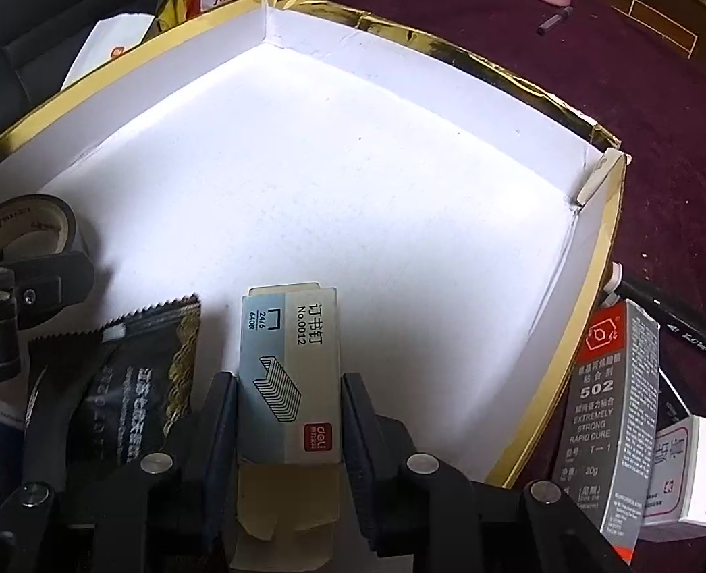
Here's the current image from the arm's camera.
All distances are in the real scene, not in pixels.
distance between the spot at (363, 367) and the spot at (85, 146): 17.7 centimeters
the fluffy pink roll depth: Not in view
grey glue carton (x, y): (613, 412)
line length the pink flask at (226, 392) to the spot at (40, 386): Pink flask not found
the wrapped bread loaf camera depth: Not in frame
nearest to cam (the spot at (329, 223)|the spot at (612, 337)): The spot at (612, 337)
pixel of the pale blue staple box: (293, 372)
the black foil sachet z distance from camera: 10.1 centimeters
